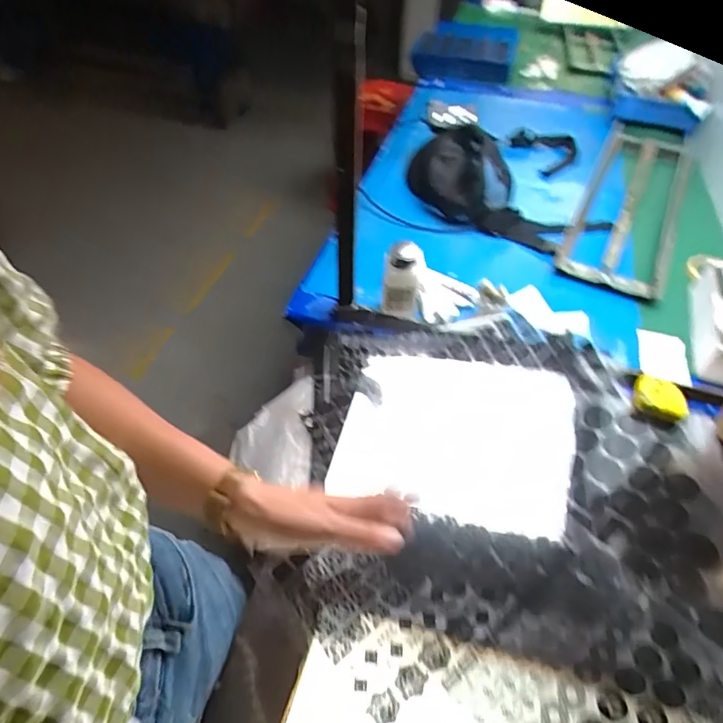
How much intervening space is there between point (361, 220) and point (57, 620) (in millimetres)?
916

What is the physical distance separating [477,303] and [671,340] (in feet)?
1.006

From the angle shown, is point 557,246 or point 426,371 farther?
point 557,246

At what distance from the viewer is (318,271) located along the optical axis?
1.038 m

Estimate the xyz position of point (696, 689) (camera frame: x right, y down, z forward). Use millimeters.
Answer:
(311, 306, 460)

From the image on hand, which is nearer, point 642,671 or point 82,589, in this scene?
point 82,589

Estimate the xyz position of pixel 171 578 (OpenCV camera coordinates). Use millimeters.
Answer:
(-161, 184, 418)

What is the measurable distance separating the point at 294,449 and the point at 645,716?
1.456 ft

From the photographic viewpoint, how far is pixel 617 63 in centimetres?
152.5

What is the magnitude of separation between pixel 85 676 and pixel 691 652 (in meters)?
0.535

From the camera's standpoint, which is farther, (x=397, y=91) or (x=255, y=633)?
(x=397, y=91)

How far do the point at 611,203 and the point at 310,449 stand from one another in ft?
2.674

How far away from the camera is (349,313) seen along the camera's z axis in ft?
2.531

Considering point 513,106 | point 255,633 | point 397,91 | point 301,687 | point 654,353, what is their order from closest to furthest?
point 301,687
point 255,633
point 654,353
point 513,106
point 397,91

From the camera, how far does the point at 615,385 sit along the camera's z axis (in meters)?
0.706

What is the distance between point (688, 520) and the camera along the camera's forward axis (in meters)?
0.576

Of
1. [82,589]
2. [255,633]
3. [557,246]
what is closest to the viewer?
[82,589]

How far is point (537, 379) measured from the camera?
61.4 cm

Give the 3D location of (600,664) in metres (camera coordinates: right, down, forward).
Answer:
(0.229, 0.291, 0.474)

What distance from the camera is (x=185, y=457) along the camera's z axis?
374 millimetres

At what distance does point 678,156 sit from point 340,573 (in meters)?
1.260

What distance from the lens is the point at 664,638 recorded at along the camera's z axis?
1.603 ft

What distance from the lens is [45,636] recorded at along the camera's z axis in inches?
7.74
